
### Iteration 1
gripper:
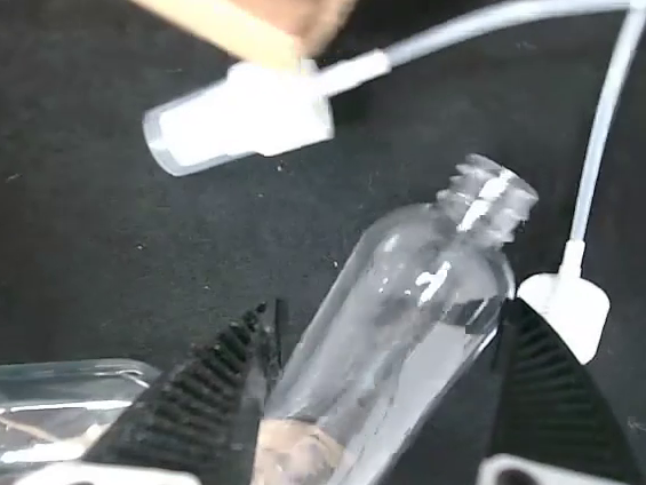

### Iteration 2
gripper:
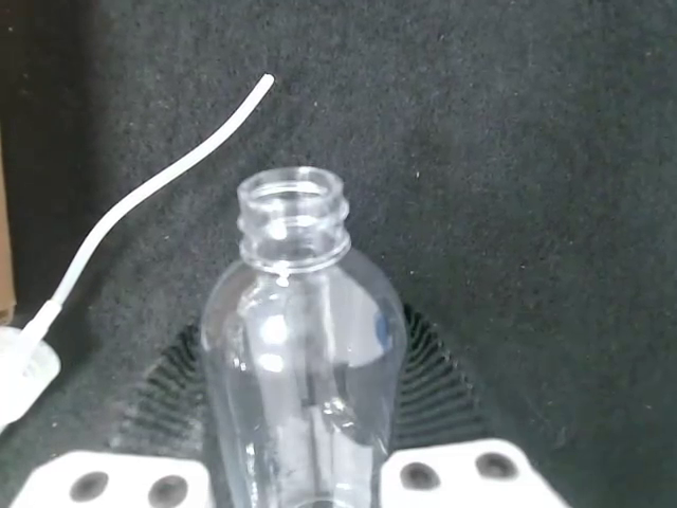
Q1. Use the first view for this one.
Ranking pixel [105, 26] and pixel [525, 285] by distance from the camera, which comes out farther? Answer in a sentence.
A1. Pixel [525, 285] is the farther one.

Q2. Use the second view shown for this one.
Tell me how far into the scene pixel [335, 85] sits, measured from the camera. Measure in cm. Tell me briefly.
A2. Maybe 15.0 cm.

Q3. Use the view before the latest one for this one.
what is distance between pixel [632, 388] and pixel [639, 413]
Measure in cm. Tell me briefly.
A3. roughly 1.3 cm

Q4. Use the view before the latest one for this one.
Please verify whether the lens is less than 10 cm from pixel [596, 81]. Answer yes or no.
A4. no

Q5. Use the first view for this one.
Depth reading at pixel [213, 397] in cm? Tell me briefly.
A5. Roughly 9.8 cm.

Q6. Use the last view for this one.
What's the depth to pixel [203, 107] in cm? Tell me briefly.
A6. 14.8 cm, roughly.

